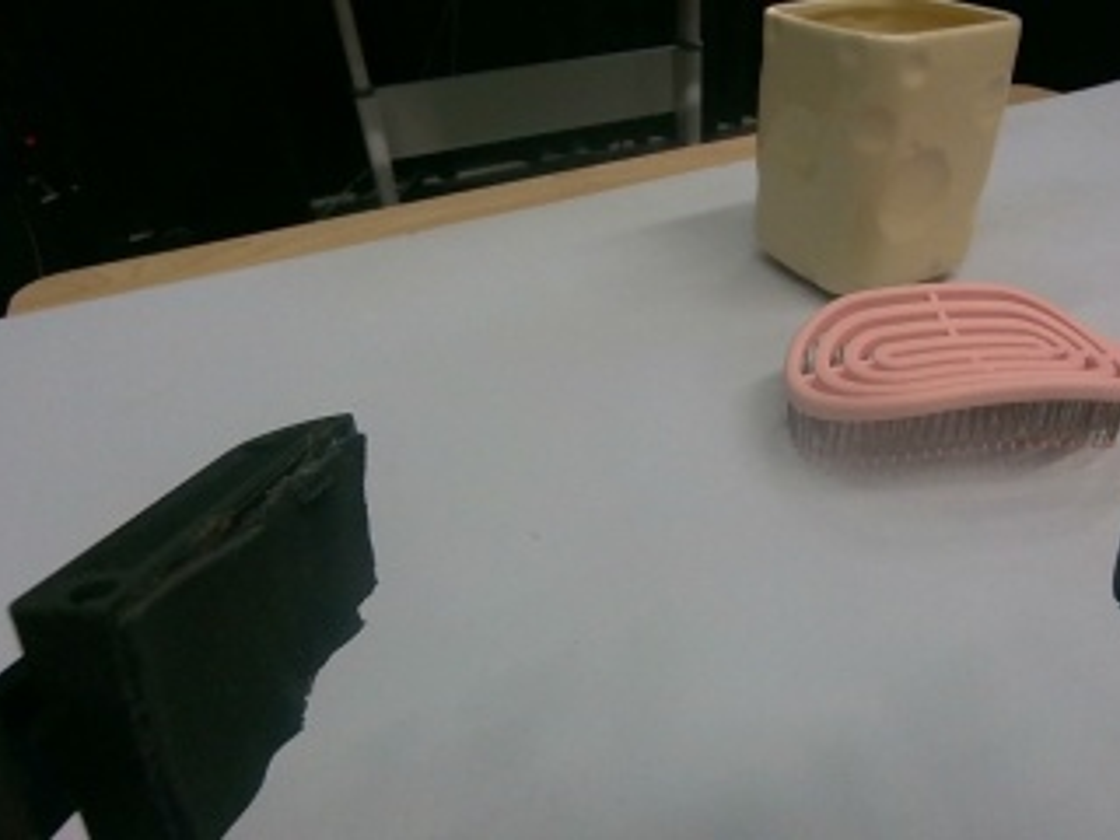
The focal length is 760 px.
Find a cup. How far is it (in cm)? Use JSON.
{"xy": [887, 75], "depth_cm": 27.9}
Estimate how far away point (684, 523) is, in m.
0.236
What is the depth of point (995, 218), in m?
0.417
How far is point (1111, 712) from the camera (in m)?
0.184
